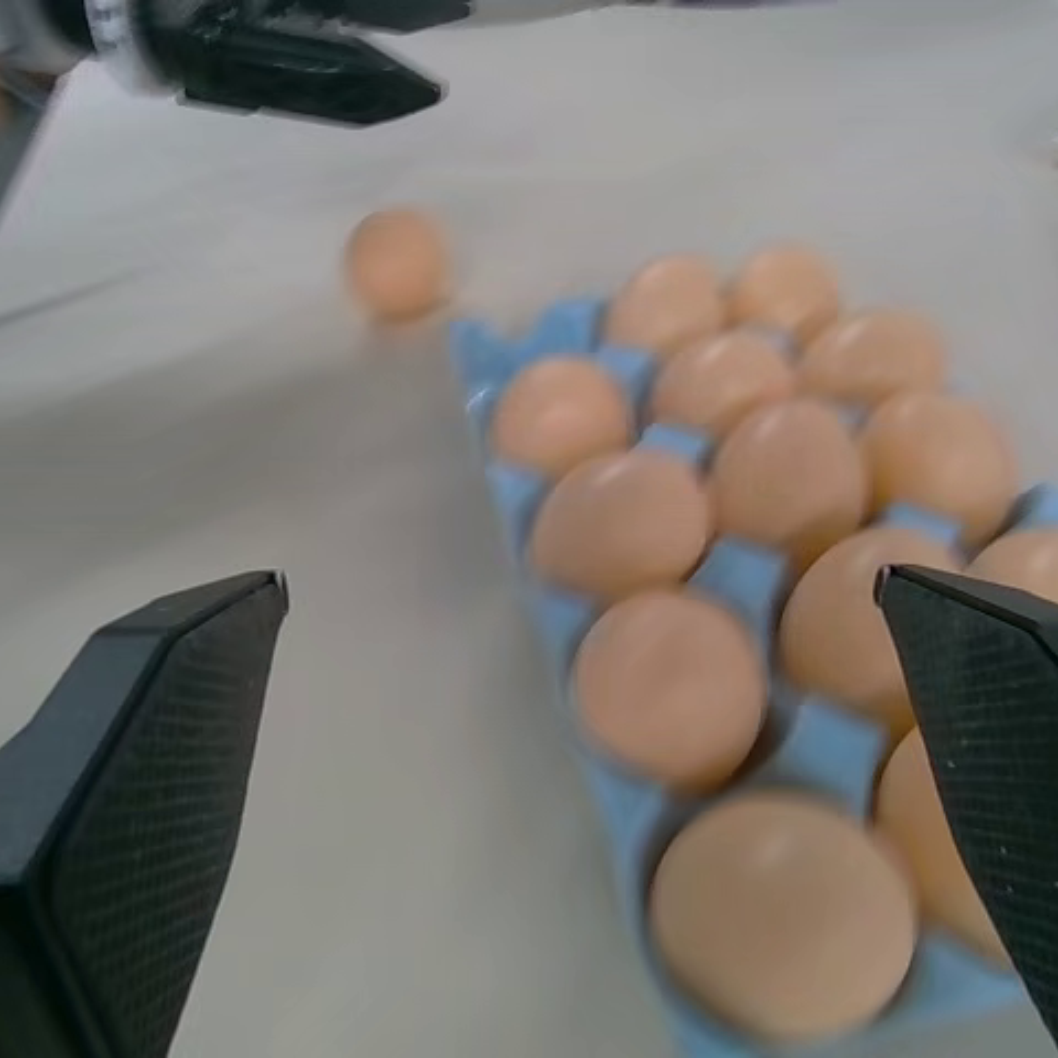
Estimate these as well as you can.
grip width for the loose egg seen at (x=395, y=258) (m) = 0.046
